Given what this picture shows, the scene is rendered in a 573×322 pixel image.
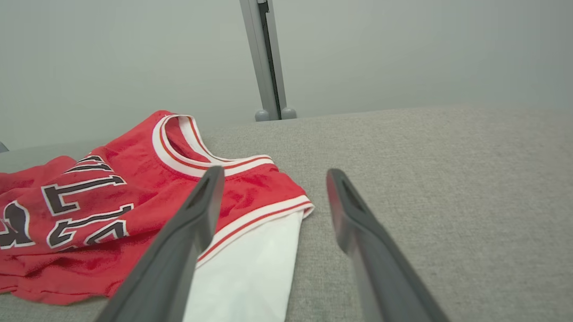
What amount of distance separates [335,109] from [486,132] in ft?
1.271

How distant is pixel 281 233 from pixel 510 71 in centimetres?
65.9

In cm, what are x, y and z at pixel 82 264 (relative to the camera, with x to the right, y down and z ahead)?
(-15.9, 8.1, 19.5)

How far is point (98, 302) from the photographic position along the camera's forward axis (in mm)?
182

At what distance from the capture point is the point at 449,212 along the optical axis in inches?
8.26

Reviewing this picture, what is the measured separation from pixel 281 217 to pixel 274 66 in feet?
1.597

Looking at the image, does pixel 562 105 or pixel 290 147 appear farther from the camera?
pixel 562 105

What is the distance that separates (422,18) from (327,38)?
0.191 meters

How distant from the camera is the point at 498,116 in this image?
1.046 ft

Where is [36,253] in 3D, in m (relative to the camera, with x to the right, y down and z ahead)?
(-0.197, 0.073, 0.192)

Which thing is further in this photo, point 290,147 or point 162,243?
point 290,147

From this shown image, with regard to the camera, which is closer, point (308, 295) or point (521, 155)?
point (308, 295)

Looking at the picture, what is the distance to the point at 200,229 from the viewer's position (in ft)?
0.263

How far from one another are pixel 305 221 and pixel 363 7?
0.486m

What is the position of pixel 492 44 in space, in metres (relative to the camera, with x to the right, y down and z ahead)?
(0.425, -0.240, 0.534)

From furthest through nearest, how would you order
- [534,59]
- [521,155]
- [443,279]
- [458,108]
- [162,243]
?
1. [534,59]
2. [458,108]
3. [521,155]
4. [443,279]
5. [162,243]

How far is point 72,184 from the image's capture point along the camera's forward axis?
0.679 ft

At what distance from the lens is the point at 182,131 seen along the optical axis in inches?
12.27

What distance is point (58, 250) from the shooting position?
19.2 centimetres

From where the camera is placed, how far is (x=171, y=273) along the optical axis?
6.4 centimetres

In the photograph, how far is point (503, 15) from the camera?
1.645 feet

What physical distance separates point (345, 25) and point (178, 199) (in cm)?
49.1

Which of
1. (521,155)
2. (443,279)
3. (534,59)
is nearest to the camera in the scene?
(443,279)
